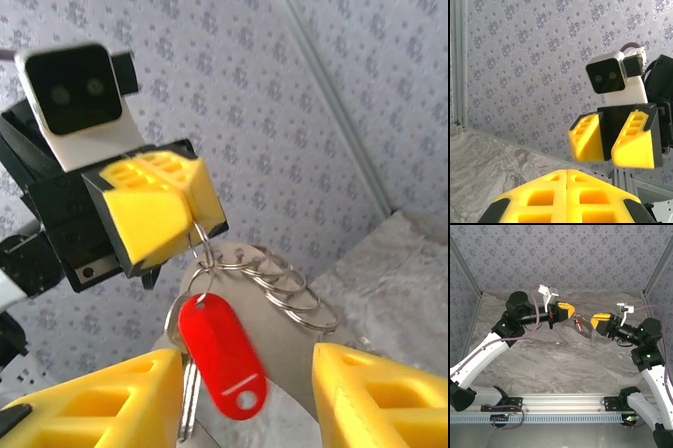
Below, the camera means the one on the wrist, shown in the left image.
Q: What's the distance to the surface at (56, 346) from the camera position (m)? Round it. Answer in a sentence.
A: The surface at (56, 346) appears at a camera distance of 0.77 meters.
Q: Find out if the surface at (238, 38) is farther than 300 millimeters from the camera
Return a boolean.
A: True
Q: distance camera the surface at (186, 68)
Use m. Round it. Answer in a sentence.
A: Measured from the camera, the surface at (186, 68) is 0.79 meters away.
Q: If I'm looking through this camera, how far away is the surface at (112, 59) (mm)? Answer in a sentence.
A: The surface at (112, 59) lies at roughly 200 millimeters from the camera.
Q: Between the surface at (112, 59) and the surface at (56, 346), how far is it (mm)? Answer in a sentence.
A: Measured point to point, the surface at (56, 346) and the surface at (112, 59) are 728 millimeters apart.
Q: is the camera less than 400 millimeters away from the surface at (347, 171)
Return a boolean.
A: False
